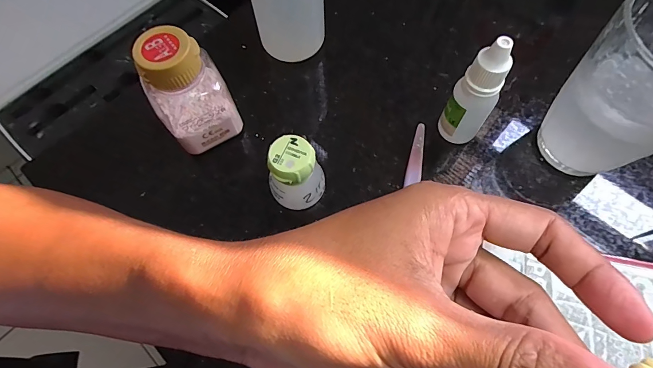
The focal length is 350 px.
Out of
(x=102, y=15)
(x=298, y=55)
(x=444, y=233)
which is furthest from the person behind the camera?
(x=102, y=15)

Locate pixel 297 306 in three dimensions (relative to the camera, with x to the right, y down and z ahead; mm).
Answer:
(-9, 37, 105)

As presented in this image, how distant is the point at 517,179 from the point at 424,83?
0.293 feet

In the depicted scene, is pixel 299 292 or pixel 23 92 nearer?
pixel 299 292

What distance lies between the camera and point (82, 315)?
15.1 centimetres

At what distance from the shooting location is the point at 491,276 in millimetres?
132

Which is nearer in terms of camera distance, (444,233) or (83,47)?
(444,233)

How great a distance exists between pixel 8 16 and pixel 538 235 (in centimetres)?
39.3

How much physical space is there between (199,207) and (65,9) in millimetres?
310

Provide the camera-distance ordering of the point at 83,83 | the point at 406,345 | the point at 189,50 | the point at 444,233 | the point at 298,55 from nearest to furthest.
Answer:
the point at 406,345, the point at 444,233, the point at 189,50, the point at 298,55, the point at 83,83

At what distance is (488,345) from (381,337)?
0.098ft

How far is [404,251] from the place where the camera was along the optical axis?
11.8 cm

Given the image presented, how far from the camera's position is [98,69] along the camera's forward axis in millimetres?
317

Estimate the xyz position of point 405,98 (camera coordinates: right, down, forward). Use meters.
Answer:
(0.054, -0.059, 0.244)

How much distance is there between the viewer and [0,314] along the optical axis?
0.173 metres

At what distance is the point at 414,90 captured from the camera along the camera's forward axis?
24.7cm

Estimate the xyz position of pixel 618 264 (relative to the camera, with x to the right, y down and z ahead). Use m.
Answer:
(0.147, 0.041, 0.178)

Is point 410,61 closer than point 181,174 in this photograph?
No

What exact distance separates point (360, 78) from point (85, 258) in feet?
0.639

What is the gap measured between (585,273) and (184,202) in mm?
224

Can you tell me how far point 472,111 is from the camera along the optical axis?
0.201 metres

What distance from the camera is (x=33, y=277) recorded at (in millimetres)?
148

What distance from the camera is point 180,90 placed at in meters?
0.184
